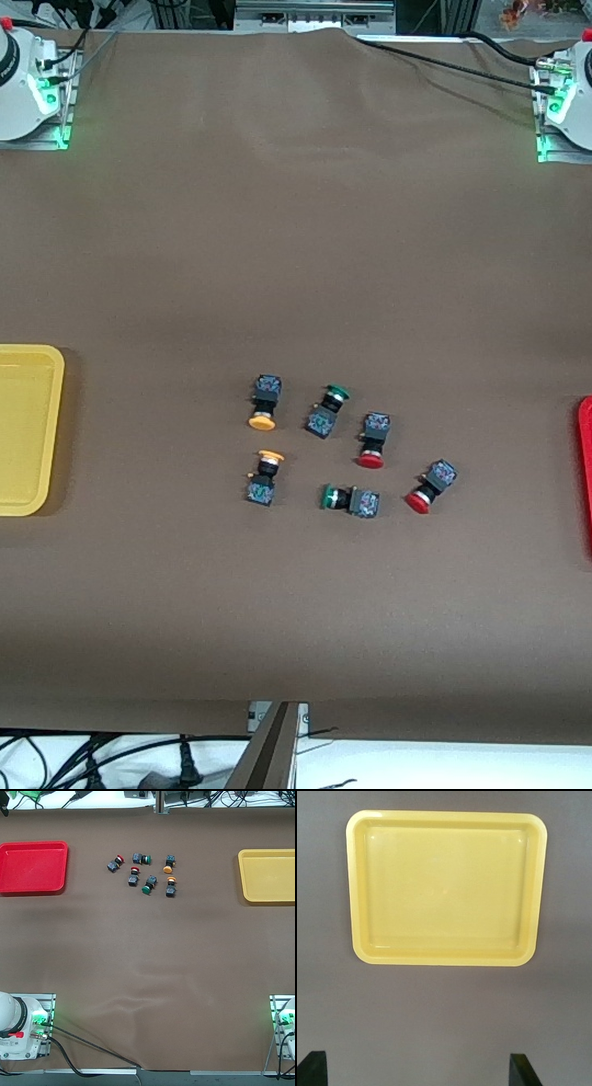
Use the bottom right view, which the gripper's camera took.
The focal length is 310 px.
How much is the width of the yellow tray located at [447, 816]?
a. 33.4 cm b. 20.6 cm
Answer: a.
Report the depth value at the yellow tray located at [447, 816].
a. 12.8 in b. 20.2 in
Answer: b.
